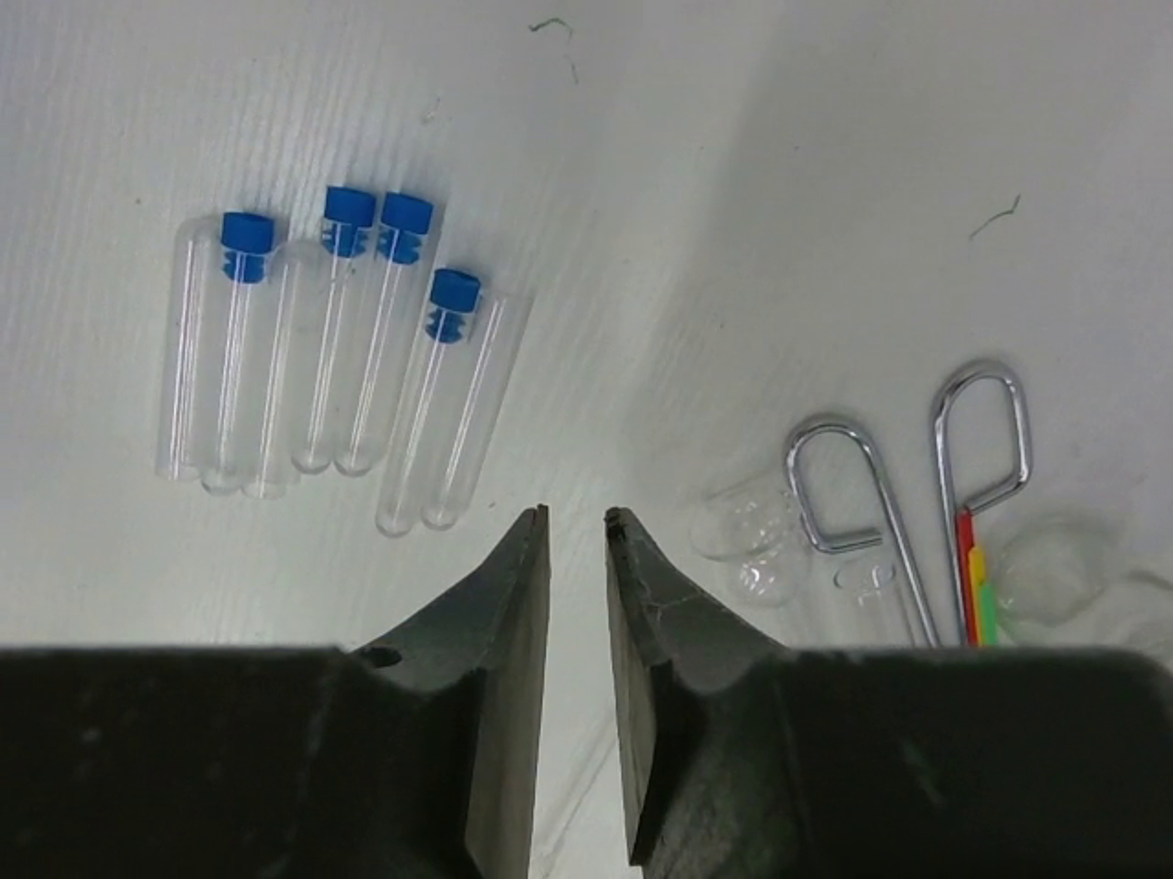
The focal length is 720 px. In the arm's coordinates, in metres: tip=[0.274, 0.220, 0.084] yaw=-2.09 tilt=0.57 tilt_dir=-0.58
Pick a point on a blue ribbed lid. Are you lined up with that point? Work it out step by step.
Blue ribbed lid: at (453, 288)
Spot straight below the gripper: (569, 419)
Gap right in the picture ≈ -0.033 m
Gap up in the picture ≈ 0.041 m
Picture right, in the arm's axes = (cos(yaw), sin(yaw)) = (cos(-2.09), sin(-2.09)) = (-0.496, -0.868)
Picture up, in the arm's axes = (-sin(yaw), cos(yaw)) = (0.868, -0.496)
Move = gap right × picture right + gap up × picture up = -0.033 × (-0.496, -0.868) + 0.041 × (0.868, -0.496) = (0.052, 0.008) m
New position = tip + move = (0.274, 0.220) + (0.052, 0.008) = (0.326, 0.228) m
Length of the move = √(0.052² + 0.008²) = 0.053 m
Lined up (within 0.02 m)? 0.053 ≥ 0.02, so no
